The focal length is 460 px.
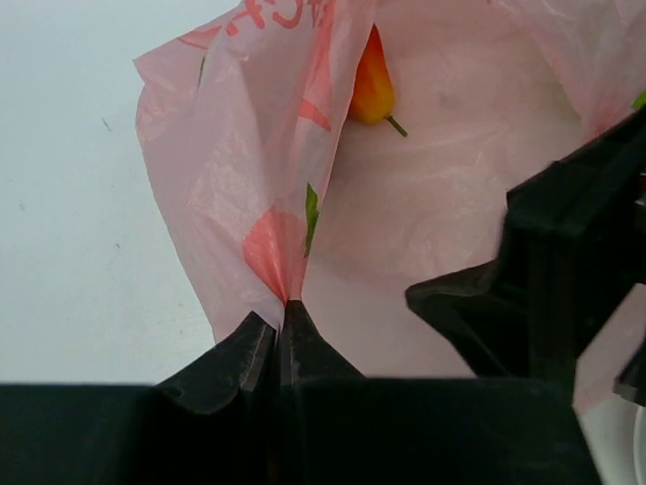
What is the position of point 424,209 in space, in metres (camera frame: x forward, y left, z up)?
(0.334, -0.073, 0.023)

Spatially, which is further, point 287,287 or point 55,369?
point 55,369

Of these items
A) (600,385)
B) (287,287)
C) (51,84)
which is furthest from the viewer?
(51,84)

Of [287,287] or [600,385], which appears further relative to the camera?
[600,385]

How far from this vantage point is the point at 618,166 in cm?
13.3

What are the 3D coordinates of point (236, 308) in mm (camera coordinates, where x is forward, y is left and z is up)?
(138, 27, -20)

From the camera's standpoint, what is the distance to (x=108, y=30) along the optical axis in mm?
419

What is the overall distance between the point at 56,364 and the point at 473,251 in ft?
1.059

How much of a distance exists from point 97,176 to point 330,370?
36.3cm

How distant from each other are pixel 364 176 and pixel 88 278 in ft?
0.767

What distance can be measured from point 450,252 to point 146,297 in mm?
230

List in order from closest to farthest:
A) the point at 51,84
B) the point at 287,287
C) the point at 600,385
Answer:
the point at 287,287, the point at 600,385, the point at 51,84

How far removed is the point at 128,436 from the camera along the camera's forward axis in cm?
3.1

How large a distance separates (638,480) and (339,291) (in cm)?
21.2

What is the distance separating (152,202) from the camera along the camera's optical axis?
1.220 ft

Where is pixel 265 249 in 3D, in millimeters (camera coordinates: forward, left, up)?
(137, 17, -2)

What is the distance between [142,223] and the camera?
0.367 metres

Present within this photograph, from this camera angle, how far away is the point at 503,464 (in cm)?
3.1

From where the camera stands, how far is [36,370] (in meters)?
0.341

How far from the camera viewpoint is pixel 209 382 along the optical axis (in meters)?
0.079

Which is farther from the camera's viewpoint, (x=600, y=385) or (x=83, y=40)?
(x=83, y=40)

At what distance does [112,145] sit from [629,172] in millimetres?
378

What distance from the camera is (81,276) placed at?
35.9cm
